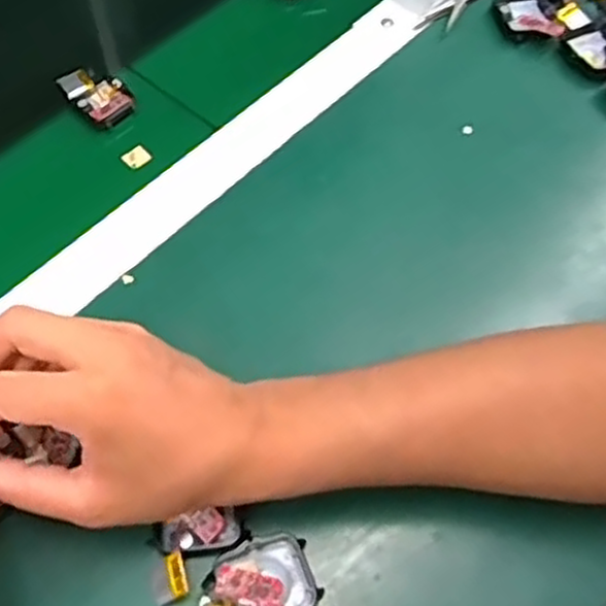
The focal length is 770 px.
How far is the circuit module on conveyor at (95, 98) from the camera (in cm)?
55.4
